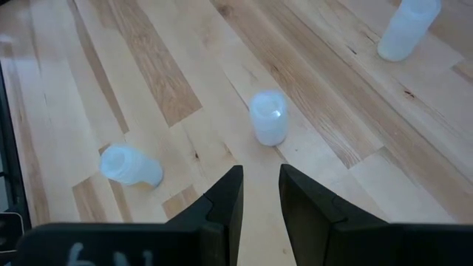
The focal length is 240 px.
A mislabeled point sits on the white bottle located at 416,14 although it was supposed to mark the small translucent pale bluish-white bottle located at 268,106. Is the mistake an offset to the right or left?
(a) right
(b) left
a

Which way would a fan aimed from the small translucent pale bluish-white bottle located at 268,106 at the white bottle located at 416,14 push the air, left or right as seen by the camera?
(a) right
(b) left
a

